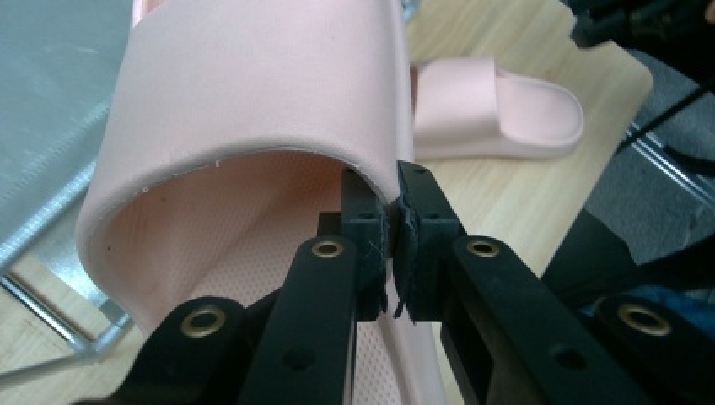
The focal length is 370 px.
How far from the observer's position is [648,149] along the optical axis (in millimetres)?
1302

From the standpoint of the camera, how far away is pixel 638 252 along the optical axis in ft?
3.946

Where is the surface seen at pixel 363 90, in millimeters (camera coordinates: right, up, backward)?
(2, 34, -110)

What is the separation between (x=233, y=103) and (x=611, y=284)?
52.2 centimetres

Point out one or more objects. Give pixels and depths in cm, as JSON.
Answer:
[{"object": "thin foam", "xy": [381, 151], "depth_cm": 10.2}]

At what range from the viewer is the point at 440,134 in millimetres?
351

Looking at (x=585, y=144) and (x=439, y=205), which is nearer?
(x=439, y=205)

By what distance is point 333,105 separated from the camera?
9.8 centimetres

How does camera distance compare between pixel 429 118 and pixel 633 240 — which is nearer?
pixel 429 118

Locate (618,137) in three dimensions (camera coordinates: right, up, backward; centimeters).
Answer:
(31.4, 7.9, -43.8)

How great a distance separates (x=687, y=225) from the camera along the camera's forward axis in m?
1.257

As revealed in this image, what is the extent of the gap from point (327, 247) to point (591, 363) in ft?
0.167

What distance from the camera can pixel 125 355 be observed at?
1.012 ft

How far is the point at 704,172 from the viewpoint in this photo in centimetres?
130.8

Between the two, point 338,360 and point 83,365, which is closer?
point 338,360

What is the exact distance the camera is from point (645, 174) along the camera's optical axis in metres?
1.275

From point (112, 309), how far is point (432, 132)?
1.071 feet

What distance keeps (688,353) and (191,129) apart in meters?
0.109
